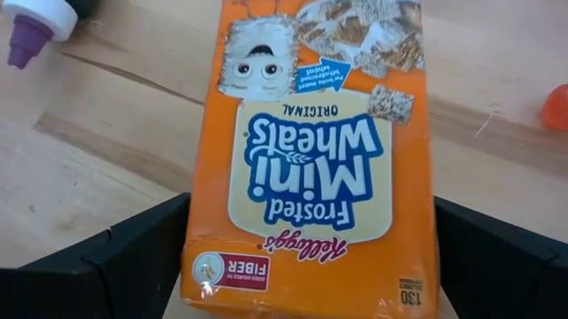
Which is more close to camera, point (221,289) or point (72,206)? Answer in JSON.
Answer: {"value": "point (221,289)"}
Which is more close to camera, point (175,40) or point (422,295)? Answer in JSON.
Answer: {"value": "point (422,295)"}
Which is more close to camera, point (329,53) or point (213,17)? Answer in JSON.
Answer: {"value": "point (329,53)"}
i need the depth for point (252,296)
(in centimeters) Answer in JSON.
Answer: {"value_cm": 8.3}
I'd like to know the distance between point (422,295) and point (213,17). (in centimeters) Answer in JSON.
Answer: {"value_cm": 16.2}
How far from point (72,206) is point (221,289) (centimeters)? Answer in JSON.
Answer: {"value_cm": 10.0}
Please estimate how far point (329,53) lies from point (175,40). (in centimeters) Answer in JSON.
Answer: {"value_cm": 10.2}
